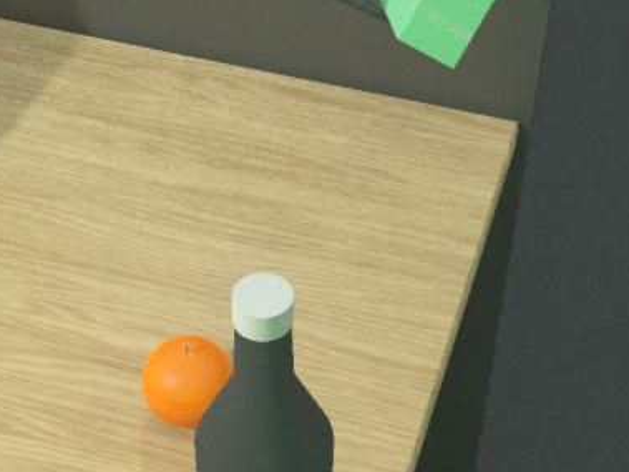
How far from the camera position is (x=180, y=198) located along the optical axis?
1.209 metres

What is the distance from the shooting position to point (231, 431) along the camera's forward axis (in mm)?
771

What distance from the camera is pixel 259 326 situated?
71.9 centimetres

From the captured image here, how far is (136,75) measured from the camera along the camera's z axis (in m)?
1.319

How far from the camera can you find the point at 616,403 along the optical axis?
193.7cm
